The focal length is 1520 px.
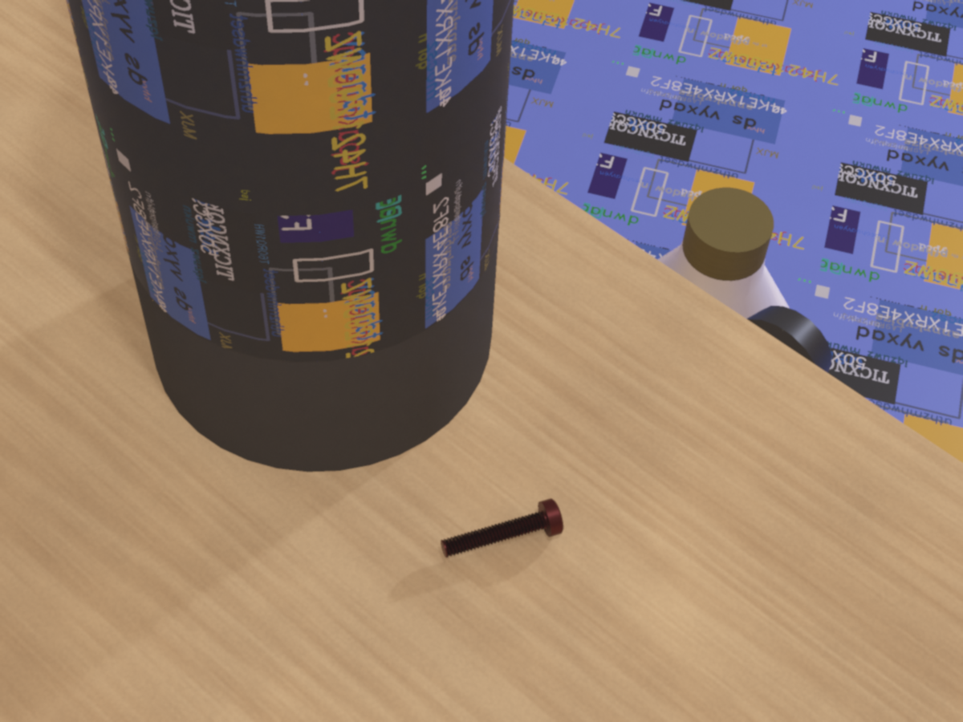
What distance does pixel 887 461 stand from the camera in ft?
1.071

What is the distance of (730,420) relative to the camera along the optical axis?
331 mm

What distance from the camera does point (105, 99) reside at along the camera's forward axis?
252 millimetres

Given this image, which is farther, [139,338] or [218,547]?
[139,338]

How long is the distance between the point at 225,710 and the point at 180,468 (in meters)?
0.055

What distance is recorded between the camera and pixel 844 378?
87.8 centimetres

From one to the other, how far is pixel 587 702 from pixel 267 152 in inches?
4.87

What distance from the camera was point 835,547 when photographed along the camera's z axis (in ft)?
1.029

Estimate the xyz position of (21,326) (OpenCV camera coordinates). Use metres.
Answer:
(-0.103, -0.008, 0.340)

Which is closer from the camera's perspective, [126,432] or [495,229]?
[495,229]

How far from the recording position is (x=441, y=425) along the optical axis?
0.326m

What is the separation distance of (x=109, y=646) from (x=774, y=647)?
13.0 cm

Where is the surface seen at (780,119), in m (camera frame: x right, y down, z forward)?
(0.196, -0.158, 0.998)

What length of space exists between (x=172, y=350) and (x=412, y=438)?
0.053m

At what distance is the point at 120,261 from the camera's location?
0.352 metres

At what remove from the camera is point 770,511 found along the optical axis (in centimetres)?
31.8

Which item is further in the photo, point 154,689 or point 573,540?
point 573,540
